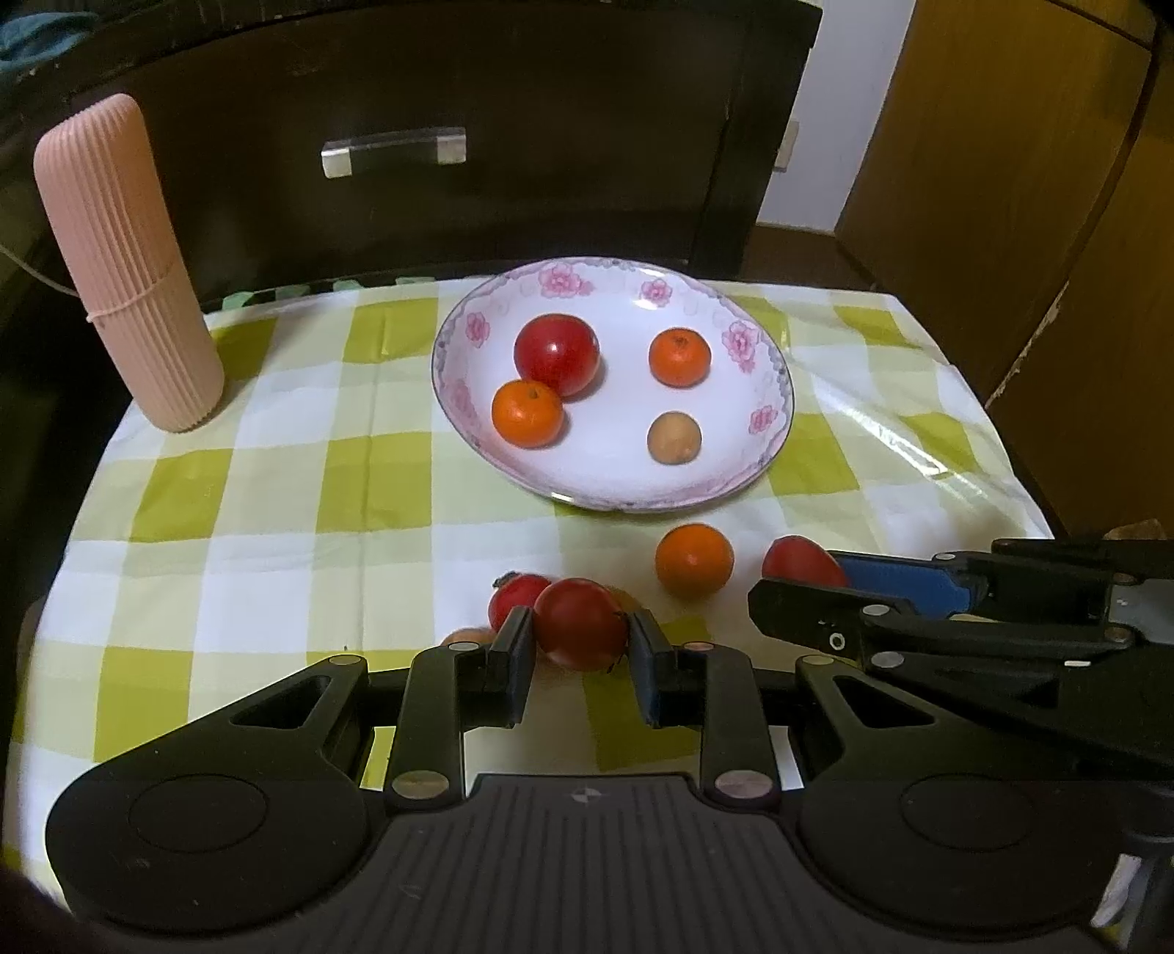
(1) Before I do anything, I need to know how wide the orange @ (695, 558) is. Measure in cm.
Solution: ~3.2 cm
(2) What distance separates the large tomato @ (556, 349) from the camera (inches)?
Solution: ~10.2 in
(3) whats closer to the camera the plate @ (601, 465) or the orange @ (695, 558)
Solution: the orange
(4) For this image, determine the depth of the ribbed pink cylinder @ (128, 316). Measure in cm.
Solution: ~18.4 cm
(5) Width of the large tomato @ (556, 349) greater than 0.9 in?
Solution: yes
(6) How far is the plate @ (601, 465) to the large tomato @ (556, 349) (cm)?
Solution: ~6.0 cm
